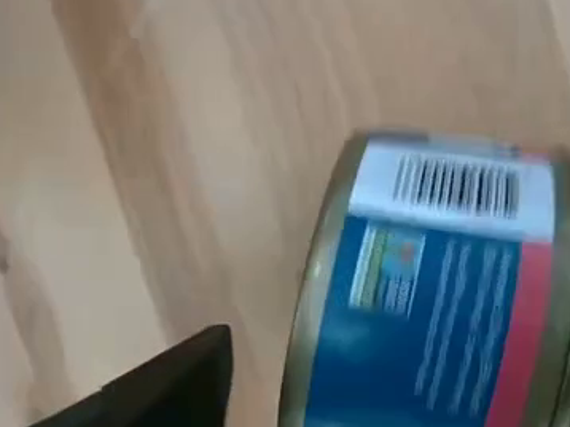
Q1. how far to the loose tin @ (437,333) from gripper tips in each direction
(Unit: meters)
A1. right 0.005 m, up 0.024 m, back 0.036 m

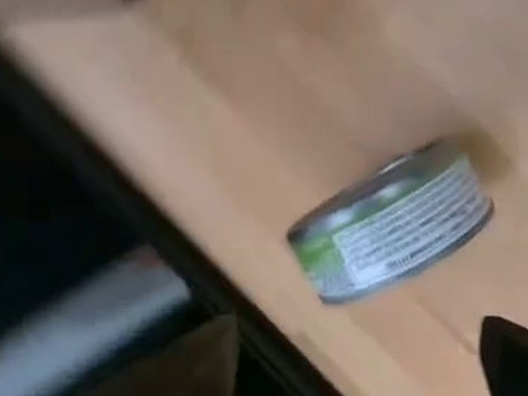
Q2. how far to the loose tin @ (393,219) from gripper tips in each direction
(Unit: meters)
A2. right 0.015 m, up 0.009 m, forward 0.068 m

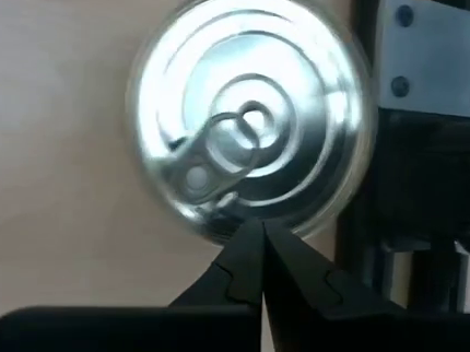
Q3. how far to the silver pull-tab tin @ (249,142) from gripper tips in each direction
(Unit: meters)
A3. left 0.004 m, up 0.023 m, forward 0.020 m

